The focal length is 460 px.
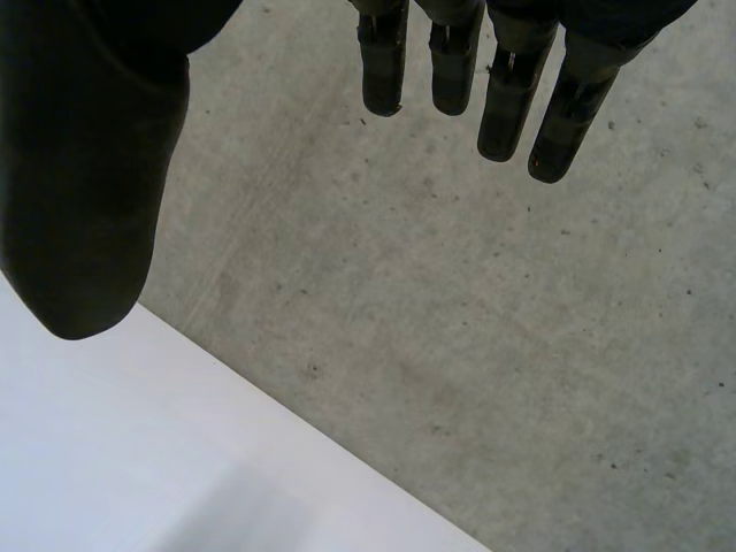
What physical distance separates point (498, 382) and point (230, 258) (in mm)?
438

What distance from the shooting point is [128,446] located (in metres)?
0.470

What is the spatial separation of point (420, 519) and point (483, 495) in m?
0.103

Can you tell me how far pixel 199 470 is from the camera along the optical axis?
19.47 inches

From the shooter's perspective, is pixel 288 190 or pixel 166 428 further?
pixel 288 190

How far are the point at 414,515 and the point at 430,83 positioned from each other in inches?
23.94

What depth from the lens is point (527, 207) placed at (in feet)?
2.039

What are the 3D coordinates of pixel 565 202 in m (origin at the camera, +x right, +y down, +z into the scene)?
(0.273, -0.094, 0.613)

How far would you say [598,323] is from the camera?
0.619m

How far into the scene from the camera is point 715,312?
594mm

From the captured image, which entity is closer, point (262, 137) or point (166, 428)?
point (166, 428)

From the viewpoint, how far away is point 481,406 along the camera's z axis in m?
0.655

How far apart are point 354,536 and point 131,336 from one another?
0.399m

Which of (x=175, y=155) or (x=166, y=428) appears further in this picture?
(x=175, y=155)

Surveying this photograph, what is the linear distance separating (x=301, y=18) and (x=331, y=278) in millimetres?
378

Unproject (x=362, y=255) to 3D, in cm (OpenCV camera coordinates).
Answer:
(-0.2, -2.4, 66.3)

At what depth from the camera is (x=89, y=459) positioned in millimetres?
432

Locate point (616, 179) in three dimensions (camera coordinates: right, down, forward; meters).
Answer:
(0.337, -0.123, 0.600)

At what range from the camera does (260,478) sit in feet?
1.755

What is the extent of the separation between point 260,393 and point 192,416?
0.461 ft

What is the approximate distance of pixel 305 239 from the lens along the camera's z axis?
675mm
